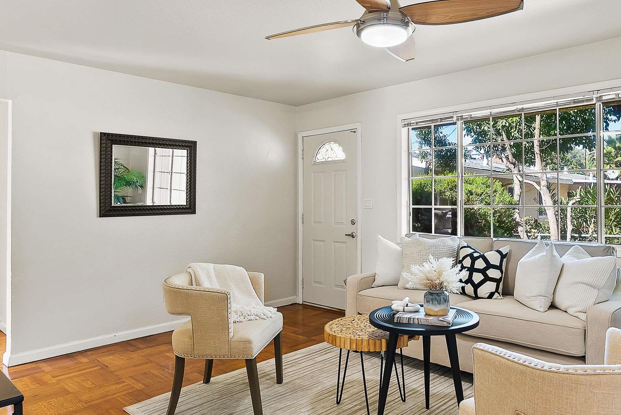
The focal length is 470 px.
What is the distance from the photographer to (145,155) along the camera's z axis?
14.9 ft

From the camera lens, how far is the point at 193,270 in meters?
3.07

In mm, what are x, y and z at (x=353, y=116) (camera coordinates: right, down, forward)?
(486, -989, 5045)

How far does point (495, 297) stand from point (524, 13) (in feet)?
6.29

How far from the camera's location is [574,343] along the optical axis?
2.58 metres

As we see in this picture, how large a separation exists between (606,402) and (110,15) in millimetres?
3209

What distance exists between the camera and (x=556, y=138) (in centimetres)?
349

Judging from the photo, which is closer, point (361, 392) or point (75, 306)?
point (361, 392)

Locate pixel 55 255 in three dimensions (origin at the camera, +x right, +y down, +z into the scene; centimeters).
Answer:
(-203, 38, 411)

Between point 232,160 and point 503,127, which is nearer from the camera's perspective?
point 503,127

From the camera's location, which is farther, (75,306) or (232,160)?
(232,160)

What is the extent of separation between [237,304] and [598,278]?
2.28 m

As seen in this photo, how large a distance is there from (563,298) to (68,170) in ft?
12.9

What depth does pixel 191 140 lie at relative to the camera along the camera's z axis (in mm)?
4839

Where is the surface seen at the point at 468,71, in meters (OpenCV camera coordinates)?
(1.41, -1.21, 4.00)

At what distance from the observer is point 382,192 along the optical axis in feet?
15.5

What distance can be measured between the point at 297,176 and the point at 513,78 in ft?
9.23

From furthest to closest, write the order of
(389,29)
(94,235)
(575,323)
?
(94,235) → (575,323) → (389,29)

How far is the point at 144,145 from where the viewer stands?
4.53 m

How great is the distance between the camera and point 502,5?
1958 millimetres

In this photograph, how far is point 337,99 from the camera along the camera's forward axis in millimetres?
5210

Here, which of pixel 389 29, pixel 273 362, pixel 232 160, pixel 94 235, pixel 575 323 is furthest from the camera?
pixel 232 160

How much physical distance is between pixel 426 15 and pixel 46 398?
324cm
